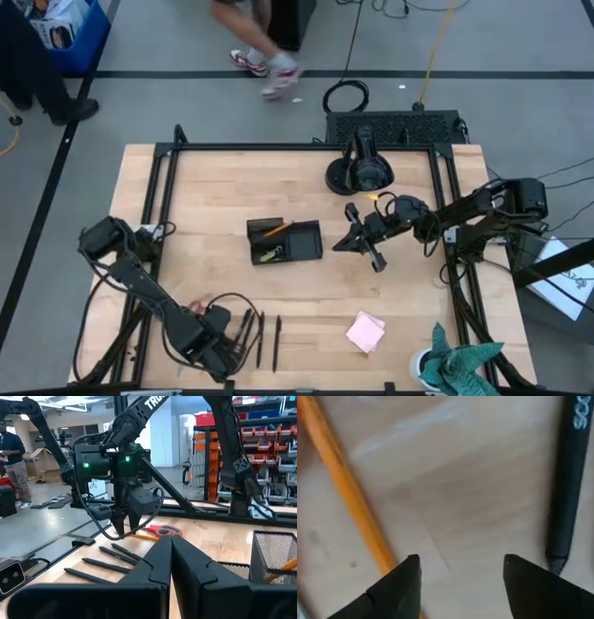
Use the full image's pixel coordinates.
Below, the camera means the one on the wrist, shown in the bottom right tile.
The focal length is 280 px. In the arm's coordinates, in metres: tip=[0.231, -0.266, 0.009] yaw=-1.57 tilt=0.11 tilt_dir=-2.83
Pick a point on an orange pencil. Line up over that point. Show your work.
Orange pencil: at (352, 496)
Going straight down, the gripper lands at: (457, 550)
Gap right in the image ≈ -0.040 m
Gap up in the image ≈ 0.026 m
Image right, in the arm's axes = (cos(yaw), sin(yaw)) = (cos(-1.57), sin(-1.57)) = (0.001, -1.000)
Image up, in the arm's axes = (-sin(yaw), cos(yaw)) = (1.000, 0.001)
Move = gap right * image right + gap up * image up = -0.040 * (0.001, -1.000) + 0.026 * (1.000, 0.001) = (0.026, 0.040) m
Target = tip + move = (0.231, -0.266) + (0.026, 0.040) = (0.257, -0.226) m
Length of the move = sqrt(0.026^2 + 0.040^2) = 0.048 m
Lined up before the move (within 0.02 m)? 0.048 >= 0.02, so no
